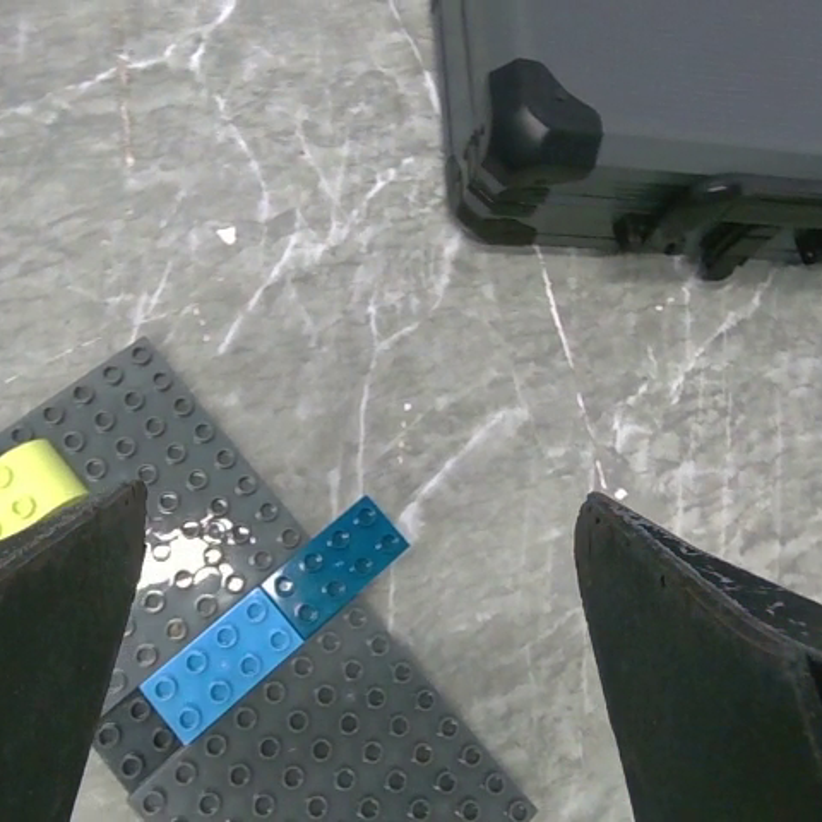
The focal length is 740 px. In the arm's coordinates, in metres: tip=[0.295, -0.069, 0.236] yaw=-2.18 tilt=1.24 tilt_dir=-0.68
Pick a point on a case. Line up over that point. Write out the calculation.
Case: pixel (730, 132)
Spot straight below the gripper: (286, 597)
Error right in the picture ≈ 0.201 m
Error up in the picture ≈ 0.226 m
Picture right, in the arm's axes = (cos(yaw), sin(yaw)) = (cos(-2.18), sin(-2.18)) = (-0.572, -0.820)
Picture up, in the arm's axes = (-sin(yaw), cos(yaw)) = (0.820, -0.572)
Move = error right × picture right + error up × picture up = 0.201 × (-0.572, -0.820) + 0.226 × (0.820, -0.572) = (0.070, -0.294) m
New position = tip + move = (0.295, -0.069) + (0.070, -0.294) = (0.365, -0.363) m
Length of the move = √(0.070² + (-0.294)²) = 0.302 m
Lined up before the move (within 0.02 m)? 0.302 ≥ 0.02, so no
